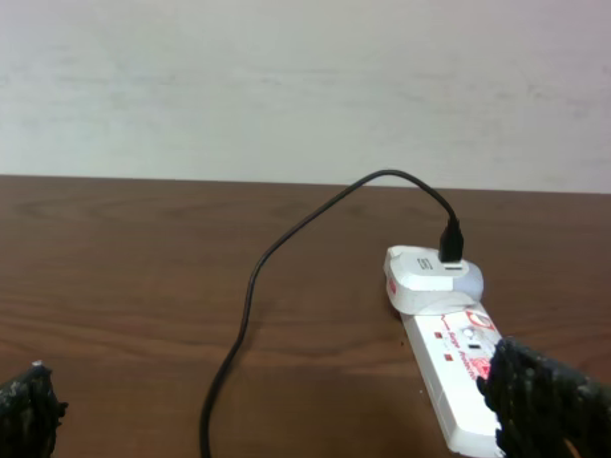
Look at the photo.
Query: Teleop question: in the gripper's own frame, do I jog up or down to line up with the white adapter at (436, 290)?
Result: Down
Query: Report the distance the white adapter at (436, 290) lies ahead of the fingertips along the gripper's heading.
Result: 20.5 centimeters
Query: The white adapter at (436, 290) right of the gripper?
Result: Yes
